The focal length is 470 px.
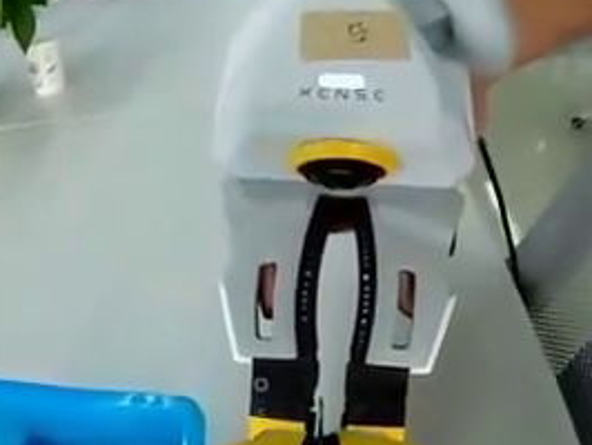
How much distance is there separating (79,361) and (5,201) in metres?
0.228

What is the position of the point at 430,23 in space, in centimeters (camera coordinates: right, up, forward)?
(3.3, 4.9, 10.5)

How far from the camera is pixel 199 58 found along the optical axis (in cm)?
67.7

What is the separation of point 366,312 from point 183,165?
0.310 m

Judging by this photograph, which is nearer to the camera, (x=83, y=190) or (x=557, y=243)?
(x=557, y=243)

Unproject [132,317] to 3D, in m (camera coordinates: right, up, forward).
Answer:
(-0.105, -0.061, 0.285)

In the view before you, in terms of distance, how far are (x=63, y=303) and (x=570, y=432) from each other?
1.071 feet

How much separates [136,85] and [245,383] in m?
0.489

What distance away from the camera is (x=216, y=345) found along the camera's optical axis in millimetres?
267

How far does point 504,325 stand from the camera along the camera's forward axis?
268 mm

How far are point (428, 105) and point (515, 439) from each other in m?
0.196

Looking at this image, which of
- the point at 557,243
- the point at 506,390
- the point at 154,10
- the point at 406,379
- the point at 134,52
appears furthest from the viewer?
the point at 154,10

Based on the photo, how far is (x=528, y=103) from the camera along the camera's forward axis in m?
2.375

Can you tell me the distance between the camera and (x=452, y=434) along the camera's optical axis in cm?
21.4

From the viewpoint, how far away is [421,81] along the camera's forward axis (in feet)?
0.324

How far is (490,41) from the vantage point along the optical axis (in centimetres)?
10.6

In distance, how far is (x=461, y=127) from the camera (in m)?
0.113

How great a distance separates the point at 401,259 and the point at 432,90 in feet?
0.235

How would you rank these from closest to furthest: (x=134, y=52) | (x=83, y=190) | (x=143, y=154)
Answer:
(x=83, y=190) → (x=143, y=154) → (x=134, y=52)

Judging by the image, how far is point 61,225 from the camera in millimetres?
361

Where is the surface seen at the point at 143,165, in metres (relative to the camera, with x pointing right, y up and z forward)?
(-0.146, 0.054, 0.431)

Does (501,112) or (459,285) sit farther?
(501,112)

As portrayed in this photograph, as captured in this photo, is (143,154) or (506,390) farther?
(143,154)
